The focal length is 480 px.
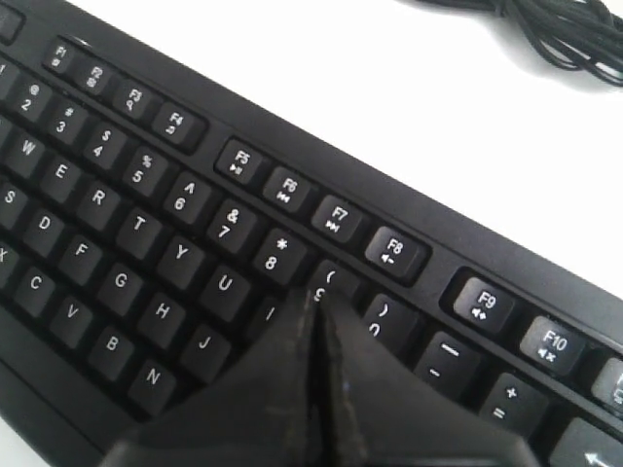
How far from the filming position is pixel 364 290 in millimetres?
142

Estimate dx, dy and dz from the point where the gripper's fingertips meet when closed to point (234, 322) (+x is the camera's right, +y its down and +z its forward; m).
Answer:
(-0.026, 0.000, 0.031)

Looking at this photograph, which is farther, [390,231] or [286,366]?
[390,231]

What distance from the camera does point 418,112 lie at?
6.69 inches

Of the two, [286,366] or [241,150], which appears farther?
[241,150]

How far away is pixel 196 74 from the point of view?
0.558 feet

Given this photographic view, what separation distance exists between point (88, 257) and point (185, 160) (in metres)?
0.048

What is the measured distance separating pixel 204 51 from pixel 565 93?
13.3 centimetres

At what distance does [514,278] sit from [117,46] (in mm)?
158

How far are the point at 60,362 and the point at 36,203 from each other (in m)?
0.058

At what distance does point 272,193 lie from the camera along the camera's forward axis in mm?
153

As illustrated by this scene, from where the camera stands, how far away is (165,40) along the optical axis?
19.7 centimetres

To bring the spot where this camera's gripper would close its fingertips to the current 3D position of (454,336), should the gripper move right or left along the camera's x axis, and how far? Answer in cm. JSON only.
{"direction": "right", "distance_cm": 3.9}

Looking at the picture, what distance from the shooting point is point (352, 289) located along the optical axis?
14.2 centimetres

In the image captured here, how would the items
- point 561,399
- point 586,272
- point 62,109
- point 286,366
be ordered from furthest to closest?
point 62,109 > point 586,272 > point 561,399 > point 286,366

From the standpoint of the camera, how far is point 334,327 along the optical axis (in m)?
0.094

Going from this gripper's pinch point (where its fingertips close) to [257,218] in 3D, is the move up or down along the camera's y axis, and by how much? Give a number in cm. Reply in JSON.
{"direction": "up", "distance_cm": 3.2}

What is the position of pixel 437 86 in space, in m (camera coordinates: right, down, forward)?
(0.045, -0.045, 0.170)

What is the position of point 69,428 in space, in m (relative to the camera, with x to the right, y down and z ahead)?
(-0.082, 0.073, 0.165)

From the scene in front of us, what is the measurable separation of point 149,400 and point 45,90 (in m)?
0.119

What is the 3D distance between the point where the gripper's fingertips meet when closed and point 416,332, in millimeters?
33

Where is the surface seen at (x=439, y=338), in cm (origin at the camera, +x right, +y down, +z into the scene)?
(3.6, 3.5, 13.4)

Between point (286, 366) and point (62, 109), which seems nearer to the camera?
point (286, 366)

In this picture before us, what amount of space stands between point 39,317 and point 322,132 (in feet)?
0.393

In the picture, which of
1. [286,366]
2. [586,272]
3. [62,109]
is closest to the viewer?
[286,366]

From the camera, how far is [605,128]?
0.509ft

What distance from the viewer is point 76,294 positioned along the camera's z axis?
168 millimetres
